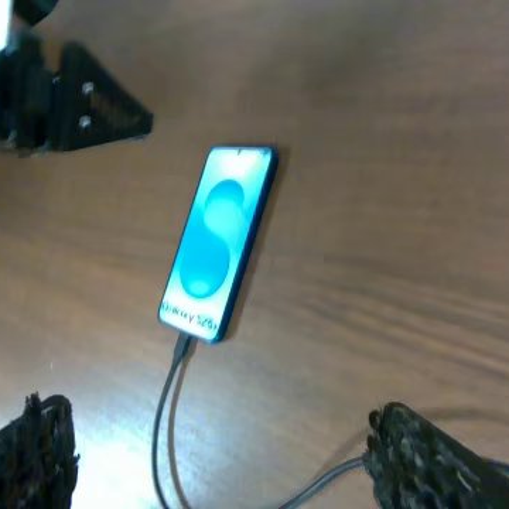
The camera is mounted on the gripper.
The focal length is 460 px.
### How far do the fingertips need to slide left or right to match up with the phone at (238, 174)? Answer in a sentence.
The arm's lateral step to align the jaws with the phone is 5 mm to the right.

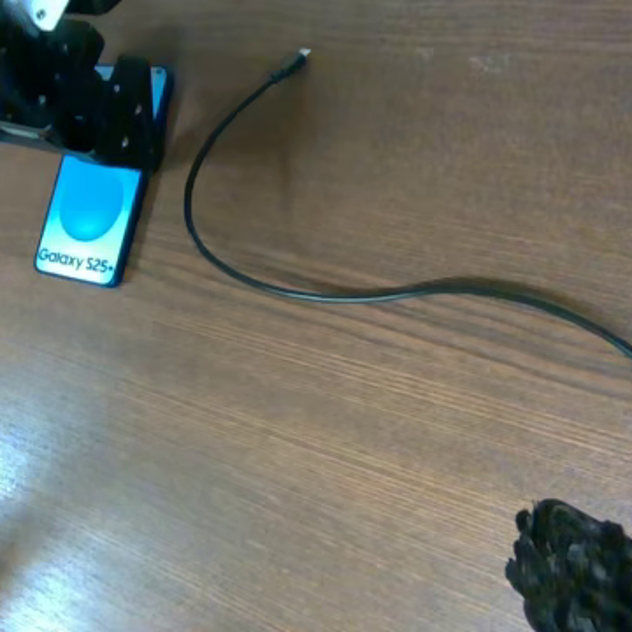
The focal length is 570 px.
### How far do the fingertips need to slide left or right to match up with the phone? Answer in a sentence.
The arm's lateral step to align the jaws with the phone is 115 mm to the left.

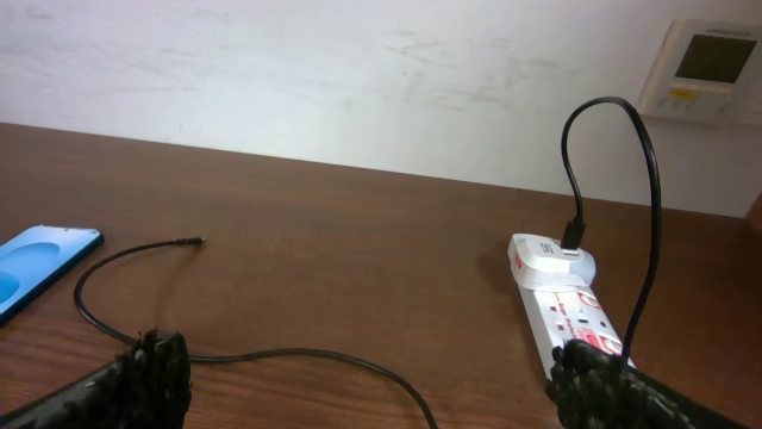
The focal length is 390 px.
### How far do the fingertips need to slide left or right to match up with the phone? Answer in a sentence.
The arm's lateral step to align the jaws with the phone is 315 mm to the left.

